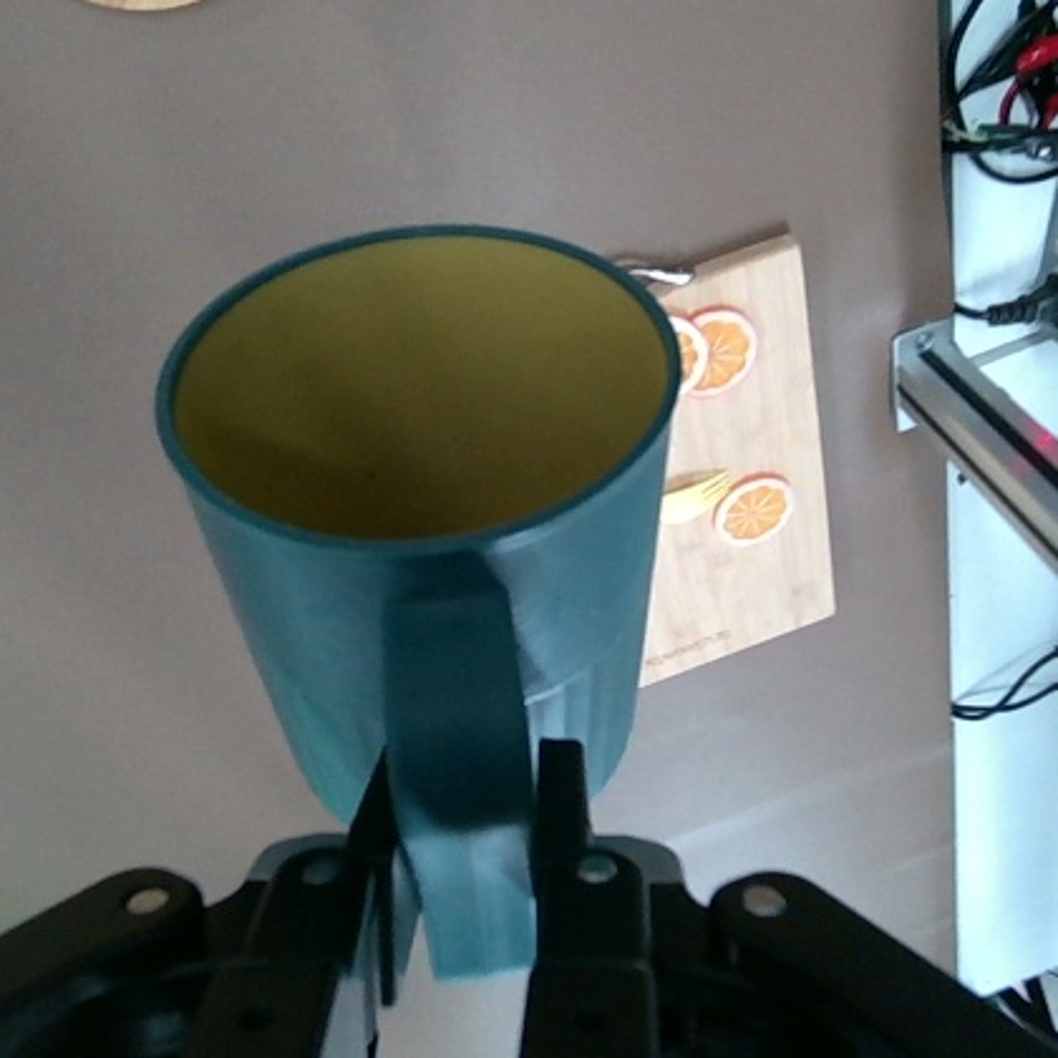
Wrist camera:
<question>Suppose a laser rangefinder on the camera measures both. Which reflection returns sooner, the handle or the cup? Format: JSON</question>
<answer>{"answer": "the handle"}</answer>
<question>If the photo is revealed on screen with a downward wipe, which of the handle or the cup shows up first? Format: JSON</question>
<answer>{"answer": "the cup"}</answer>
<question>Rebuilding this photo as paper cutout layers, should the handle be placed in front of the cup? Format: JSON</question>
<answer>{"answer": "yes"}</answer>
